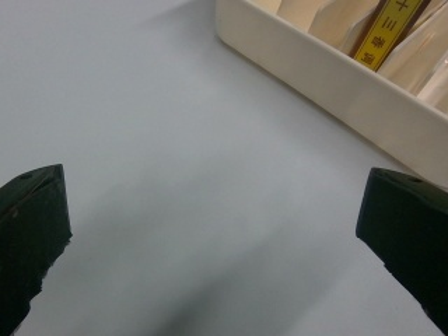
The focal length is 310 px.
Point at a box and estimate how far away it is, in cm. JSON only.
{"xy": [387, 32], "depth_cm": 18.1}
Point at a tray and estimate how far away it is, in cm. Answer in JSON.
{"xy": [336, 84], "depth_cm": 19.3}
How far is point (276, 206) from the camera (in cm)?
18.3
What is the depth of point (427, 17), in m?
0.189
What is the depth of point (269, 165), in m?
0.198
